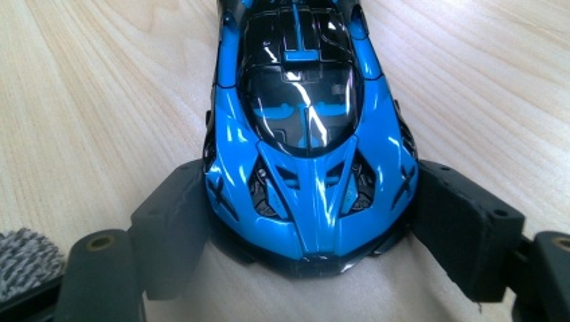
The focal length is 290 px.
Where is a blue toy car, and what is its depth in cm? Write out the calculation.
Position in the image: (311, 171)
Edges: (206, 138), (412, 138)
Size in pixels = 412 − 206 = 206 px
Actual size ≈ 6.0 cm
Depth = focal length × actual size / size in pixels = 290 × 6.0 / 206 = 8.4 cm
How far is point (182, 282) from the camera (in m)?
0.070
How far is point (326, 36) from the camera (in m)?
0.089
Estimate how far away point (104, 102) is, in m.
0.134
